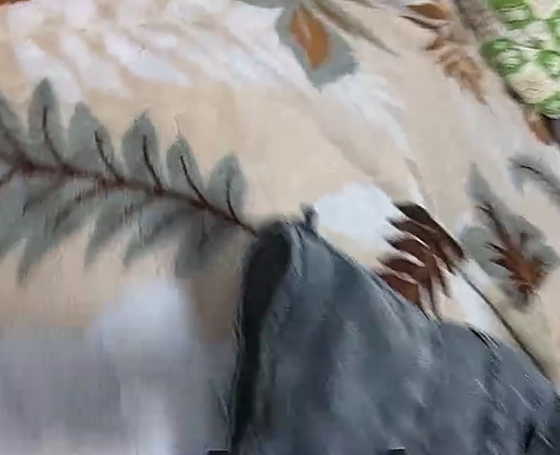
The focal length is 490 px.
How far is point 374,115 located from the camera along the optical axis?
0.27m

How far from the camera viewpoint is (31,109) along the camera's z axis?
0.14 meters

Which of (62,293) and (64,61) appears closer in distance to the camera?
(62,293)

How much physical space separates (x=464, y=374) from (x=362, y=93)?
0.564 ft

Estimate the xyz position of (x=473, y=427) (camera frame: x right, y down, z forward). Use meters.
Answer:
(0.072, 0.072, 0.158)

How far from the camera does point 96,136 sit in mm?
157

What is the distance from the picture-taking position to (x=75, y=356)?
12.9cm

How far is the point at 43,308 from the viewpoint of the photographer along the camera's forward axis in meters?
0.13

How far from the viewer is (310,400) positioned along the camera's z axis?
13.3cm

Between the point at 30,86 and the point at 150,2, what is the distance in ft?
0.24

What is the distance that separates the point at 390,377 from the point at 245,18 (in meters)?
0.18

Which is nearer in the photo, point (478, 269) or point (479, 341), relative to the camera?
point (479, 341)

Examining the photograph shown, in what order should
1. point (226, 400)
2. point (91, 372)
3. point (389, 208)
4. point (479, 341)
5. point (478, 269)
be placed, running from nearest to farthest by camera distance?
1. point (91, 372)
2. point (226, 400)
3. point (479, 341)
4. point (389, 208)
5. point (478, 269)

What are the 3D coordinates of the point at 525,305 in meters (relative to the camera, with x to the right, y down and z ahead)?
(0.191, 0.054, 0.339)

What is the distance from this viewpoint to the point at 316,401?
5.25 inches

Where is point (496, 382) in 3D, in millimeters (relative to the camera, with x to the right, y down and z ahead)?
(88, 60, 175)

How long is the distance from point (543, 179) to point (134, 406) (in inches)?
18.62

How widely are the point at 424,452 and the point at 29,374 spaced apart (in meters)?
0.13

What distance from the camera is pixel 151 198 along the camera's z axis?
0.536 ft

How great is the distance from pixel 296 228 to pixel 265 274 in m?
0.02

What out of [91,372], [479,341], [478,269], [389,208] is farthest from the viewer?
[478,269]

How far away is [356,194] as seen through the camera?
9.34 inches

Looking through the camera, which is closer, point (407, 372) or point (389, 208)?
point (407, 372)
